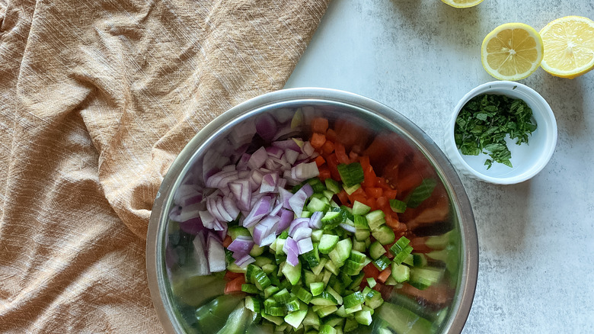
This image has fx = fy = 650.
What's the camera depth reading for the halved lemon @ <512, 51>, in cm?

55.0

Please report the distance between the lens and the small white ceramic bowl @ <519, 152>. I need it in cm.

55.9

What's the distance to pixel <82, 232> from the camera position, in cm?

55.6

the camera and pixel <38, 67> less than 30 centimeters apart? Write 1 for yes and 0 for no.

0

